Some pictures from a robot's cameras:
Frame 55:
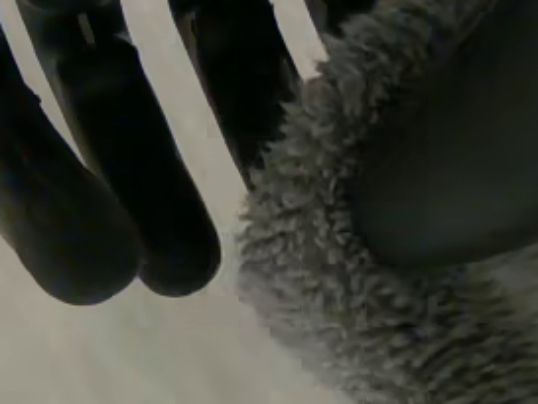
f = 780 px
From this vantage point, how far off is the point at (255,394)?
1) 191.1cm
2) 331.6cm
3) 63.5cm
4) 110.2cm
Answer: 3) 63.5cm
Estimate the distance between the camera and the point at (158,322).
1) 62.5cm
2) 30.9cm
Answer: 1) 62.5cm
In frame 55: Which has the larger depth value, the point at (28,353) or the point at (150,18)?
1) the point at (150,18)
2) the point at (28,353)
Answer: 1) the point at (150,18)
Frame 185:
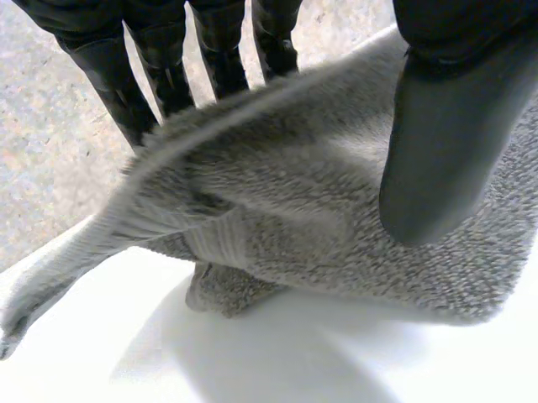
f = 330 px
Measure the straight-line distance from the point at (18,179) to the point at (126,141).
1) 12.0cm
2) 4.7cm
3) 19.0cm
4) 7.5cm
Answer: 3) 19.0cm
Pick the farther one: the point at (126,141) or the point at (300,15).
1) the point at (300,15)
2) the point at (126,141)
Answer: 1) the point at (300,15)
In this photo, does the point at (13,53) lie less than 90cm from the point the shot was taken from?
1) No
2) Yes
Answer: 2) Yes
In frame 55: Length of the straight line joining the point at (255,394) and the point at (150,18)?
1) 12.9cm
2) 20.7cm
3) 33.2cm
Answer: 3) 33.2cm
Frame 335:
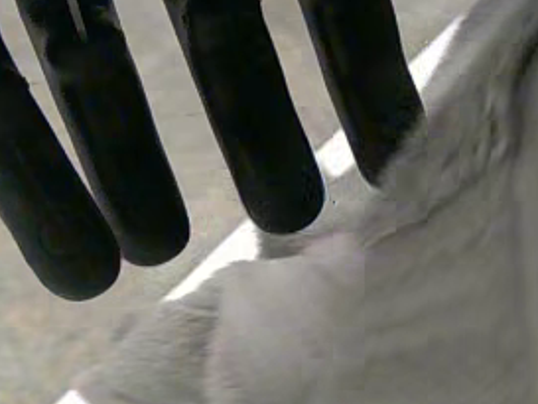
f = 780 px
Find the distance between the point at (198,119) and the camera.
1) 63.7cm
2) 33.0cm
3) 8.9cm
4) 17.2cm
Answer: 1) 63.7cm
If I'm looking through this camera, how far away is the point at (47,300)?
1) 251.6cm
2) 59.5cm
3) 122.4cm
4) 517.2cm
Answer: 2) 59.5cm
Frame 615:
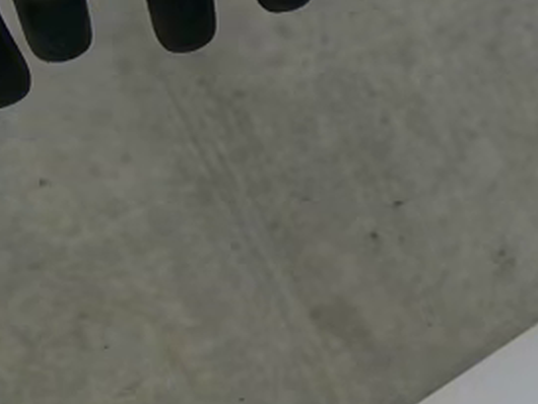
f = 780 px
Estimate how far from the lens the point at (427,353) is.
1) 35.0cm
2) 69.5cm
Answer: 2) 69.5cm
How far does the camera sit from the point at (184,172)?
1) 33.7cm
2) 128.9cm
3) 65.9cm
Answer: 3) 65.9cm
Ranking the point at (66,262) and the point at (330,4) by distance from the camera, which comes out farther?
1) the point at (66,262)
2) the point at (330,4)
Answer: 2) the point at (330,4)
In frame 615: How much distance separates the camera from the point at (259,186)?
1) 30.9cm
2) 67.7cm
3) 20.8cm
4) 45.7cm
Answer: 2) 67.7cm
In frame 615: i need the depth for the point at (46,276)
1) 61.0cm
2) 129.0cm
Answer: 1) 61.0cm
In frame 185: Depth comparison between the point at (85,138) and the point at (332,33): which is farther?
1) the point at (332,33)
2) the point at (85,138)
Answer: 1) the point at (332,33)
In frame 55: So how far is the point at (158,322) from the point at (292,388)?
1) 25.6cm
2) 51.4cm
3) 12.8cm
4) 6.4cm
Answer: 3) 12.8cm
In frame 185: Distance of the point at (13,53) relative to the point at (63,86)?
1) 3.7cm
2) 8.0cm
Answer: 2) 8.0cm
